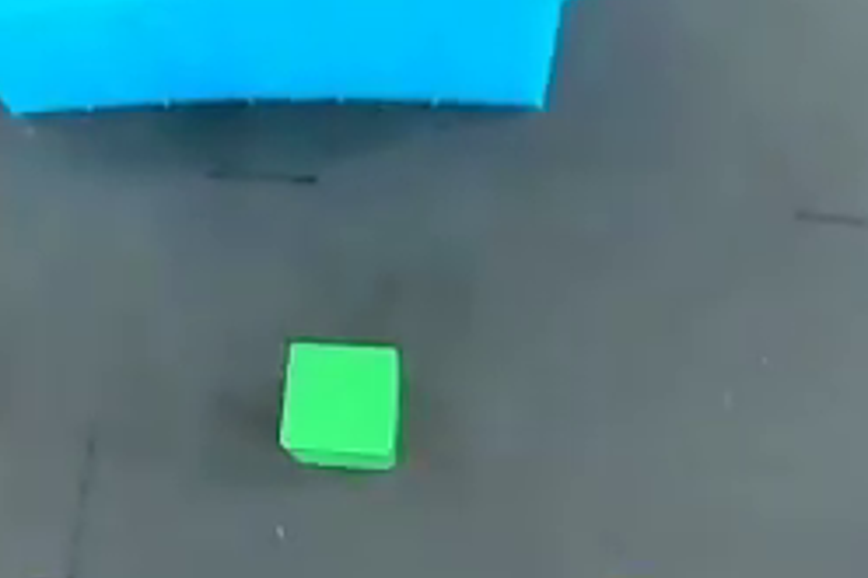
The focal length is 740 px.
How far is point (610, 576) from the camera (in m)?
0.198
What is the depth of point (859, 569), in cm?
18.7
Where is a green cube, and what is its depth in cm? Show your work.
Position in the image: (344, 390)
Opposite edges: (337, 468), (344, 345)
Apparent span = √((344 − 337)² + (468 − 345)²) = 123 px
Real span ≈ 3.2 cm
Distance = focal length × real span ÷ apparent span = 740 × 3.2 ÷ 123 = 19.3 cm
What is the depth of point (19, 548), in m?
0.217
